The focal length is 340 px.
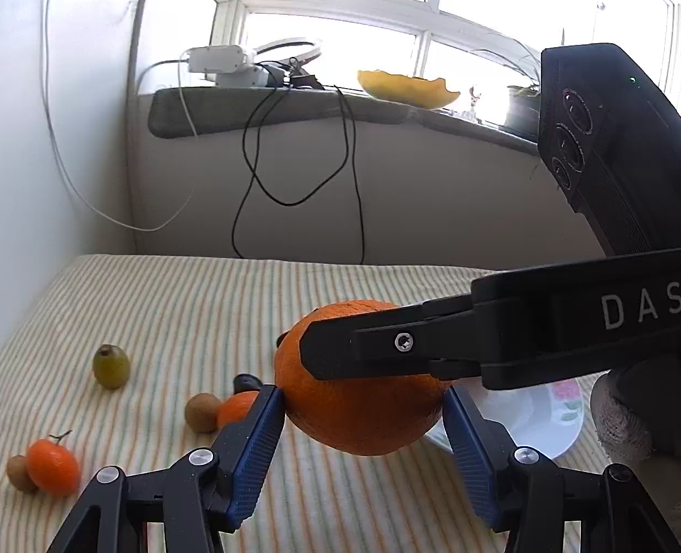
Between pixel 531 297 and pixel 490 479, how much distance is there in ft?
0.155

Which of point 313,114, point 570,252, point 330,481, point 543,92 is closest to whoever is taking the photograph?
point 543,92

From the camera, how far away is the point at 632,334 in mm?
43

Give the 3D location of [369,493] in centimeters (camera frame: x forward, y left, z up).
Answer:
(16.9, -1.6, -12.9)

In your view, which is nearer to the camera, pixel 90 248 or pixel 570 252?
pixel 90 248

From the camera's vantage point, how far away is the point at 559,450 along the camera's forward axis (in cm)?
16.3

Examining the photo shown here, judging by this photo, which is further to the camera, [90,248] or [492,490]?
[90,248]

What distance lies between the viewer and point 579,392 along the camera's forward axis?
0.204m

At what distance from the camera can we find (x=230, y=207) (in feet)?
1.743

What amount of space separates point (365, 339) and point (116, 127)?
55.1 centimetres

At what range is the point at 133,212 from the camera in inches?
20.27

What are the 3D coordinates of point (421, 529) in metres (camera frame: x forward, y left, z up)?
(0.149, -0.045, -0.145)

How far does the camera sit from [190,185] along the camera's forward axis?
0.503 meters

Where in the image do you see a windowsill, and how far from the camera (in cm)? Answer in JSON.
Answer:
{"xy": [283, 110], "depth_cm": 46.8}

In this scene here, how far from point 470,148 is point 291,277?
15.87 inches

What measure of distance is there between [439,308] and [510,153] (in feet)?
1.996

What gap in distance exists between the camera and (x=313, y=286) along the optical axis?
35.5 centimetres

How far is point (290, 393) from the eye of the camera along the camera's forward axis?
0.367 feet
